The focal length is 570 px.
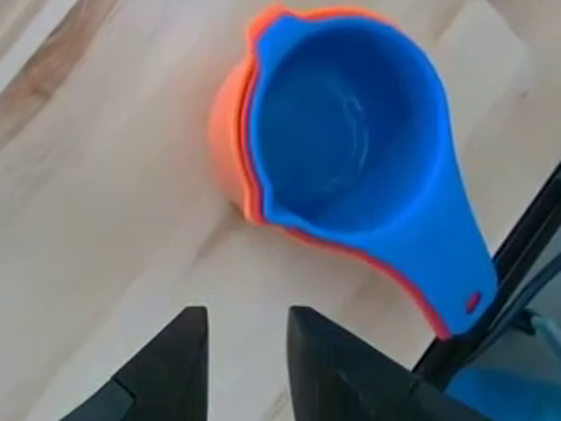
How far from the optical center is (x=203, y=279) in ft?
0.81

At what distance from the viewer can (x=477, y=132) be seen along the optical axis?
295mm

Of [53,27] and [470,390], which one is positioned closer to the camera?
[53,27]

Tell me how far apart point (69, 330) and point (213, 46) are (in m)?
0.13

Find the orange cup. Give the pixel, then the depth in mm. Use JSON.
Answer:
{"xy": [234, 124], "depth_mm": 193}

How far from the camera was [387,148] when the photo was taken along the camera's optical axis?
0.773 feet

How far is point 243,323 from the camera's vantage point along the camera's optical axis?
10.04 inches

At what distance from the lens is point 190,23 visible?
0.784 feet

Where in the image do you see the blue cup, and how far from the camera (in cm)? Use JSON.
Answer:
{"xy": [356, 136], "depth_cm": 25.0}

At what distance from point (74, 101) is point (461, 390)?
235mm

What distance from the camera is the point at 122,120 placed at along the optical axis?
0.23 m

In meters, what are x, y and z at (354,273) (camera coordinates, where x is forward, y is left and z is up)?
(0.275, -0.034, -0.030)

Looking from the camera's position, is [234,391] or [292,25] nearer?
[292,25]

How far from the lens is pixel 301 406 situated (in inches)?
3.72

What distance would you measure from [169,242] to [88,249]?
3.4 cm

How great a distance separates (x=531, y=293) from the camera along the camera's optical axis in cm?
29.8

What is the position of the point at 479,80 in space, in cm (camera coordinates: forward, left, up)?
(29.4, -9.4, 6.3)

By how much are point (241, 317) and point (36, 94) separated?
0.423 feet

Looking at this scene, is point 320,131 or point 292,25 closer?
point 292,25
